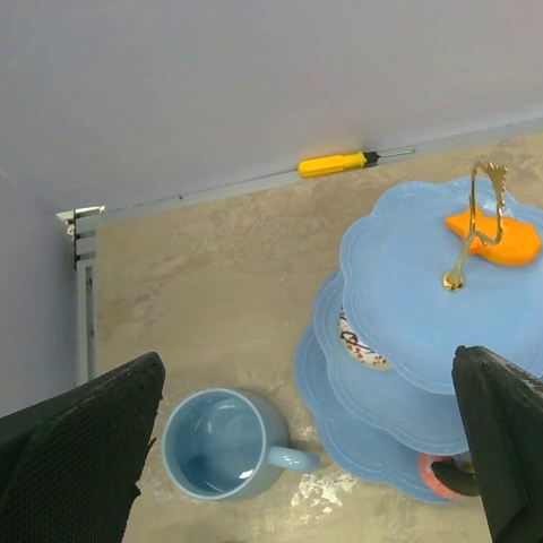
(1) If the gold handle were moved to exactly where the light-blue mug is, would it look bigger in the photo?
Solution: no
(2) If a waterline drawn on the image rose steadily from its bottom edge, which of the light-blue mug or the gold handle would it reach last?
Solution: the gold handle
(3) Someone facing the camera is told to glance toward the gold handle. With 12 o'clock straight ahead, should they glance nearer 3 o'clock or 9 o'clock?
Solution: 9 o'clock
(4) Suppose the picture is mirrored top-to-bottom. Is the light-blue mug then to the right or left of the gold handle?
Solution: left
